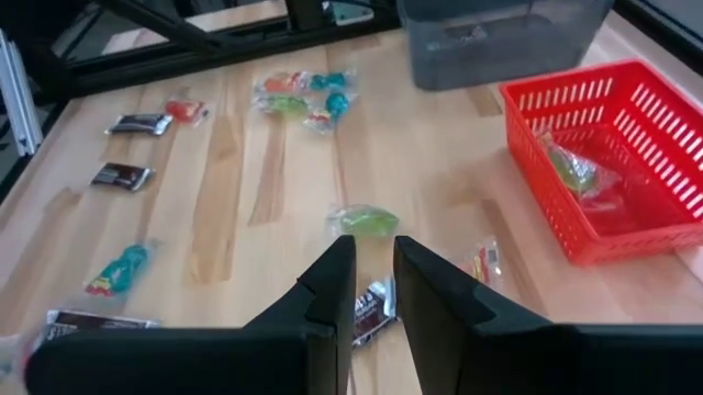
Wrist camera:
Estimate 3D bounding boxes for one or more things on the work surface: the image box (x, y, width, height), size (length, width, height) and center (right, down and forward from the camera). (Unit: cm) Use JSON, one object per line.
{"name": "teal wrapped candy", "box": [86, 244, 68, 53], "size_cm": [5.0, 2.0, 2.0], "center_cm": [-18.4, 6.0, 28.8]}

